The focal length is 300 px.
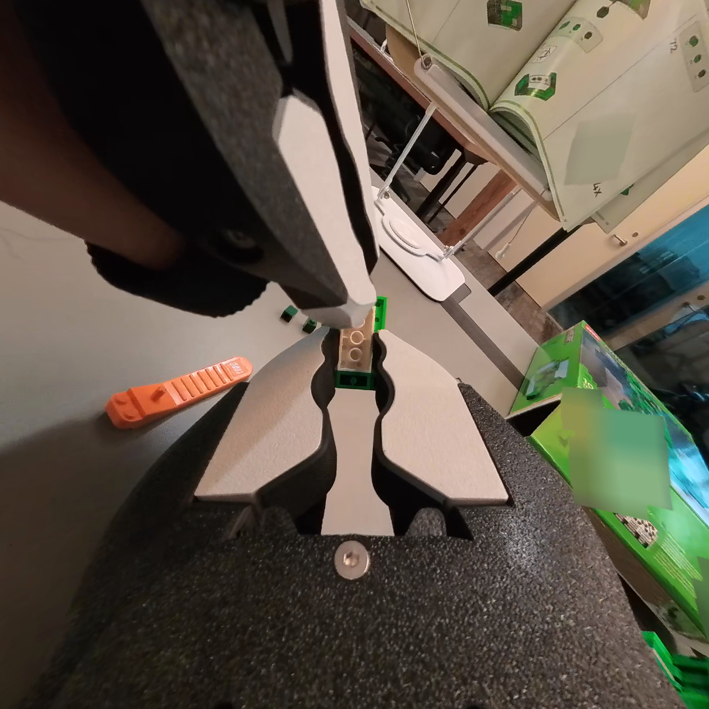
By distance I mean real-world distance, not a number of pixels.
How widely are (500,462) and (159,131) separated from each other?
8.3 cm

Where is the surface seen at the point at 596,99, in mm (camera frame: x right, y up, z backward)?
(229, 241, -281)

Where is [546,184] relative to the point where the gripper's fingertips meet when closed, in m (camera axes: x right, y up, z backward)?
(0.213, 0.179, -0.187)

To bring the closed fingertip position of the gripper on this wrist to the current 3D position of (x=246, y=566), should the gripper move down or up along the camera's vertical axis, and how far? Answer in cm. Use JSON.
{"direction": "down", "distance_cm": 4.4}

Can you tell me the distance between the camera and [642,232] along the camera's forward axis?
2.740 metres

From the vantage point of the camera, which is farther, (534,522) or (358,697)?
(534,522)

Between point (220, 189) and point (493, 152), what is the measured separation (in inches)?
16.26

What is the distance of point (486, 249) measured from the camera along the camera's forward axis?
11.286 feet

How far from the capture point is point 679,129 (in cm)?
29.8

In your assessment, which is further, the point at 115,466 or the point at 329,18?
the point at 115,466

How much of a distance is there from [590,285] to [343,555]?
156.27 inches

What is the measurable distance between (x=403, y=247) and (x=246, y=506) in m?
0.421

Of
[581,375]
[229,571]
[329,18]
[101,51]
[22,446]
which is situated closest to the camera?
[101,51]

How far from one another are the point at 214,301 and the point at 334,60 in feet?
0.215

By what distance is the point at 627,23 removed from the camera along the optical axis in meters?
0.263

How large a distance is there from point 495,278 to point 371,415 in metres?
3.321

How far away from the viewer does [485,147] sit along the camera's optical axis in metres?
0.344

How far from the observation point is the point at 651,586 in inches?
9.33

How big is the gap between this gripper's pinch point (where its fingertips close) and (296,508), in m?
0.087

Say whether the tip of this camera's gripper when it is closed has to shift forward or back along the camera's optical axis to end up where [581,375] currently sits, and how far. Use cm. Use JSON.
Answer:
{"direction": "forward", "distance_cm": 15.5}

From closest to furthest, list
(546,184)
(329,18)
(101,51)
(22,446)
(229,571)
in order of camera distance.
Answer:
1. (101,51)
2. (229,571)
3. (329,18)
4. (22,446)
5. (546,184)

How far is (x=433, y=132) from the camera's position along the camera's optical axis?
5.037 ft

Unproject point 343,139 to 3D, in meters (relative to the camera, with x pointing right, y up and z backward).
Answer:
(-0.003, 0.058, -0.080)

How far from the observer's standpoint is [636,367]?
228.6cm

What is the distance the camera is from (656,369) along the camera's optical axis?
7.597 feet

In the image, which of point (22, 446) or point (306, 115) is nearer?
point (306, 115)

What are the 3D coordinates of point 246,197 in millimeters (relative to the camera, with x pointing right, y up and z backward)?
(-14, 20, -38)
